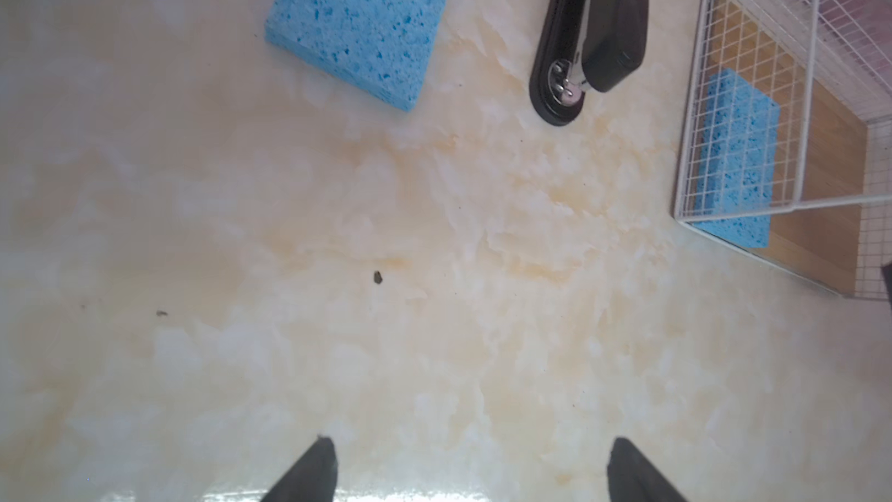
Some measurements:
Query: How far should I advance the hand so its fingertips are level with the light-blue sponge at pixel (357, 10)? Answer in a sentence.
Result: In the pointing direction, the distance still to close between the jaws and the light-blue sponge at pixel (357, 10) is 15.8 cm.
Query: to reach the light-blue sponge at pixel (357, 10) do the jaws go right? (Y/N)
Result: N
